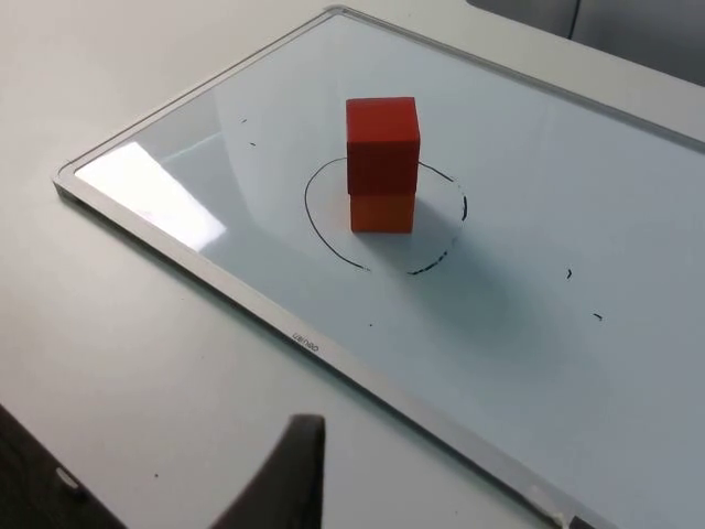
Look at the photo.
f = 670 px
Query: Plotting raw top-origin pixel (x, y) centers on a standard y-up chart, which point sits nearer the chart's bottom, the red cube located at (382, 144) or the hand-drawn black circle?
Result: The red cube
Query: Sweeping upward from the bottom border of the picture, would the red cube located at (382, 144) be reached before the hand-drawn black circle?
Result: No
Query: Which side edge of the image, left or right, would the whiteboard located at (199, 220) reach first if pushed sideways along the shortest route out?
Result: Left
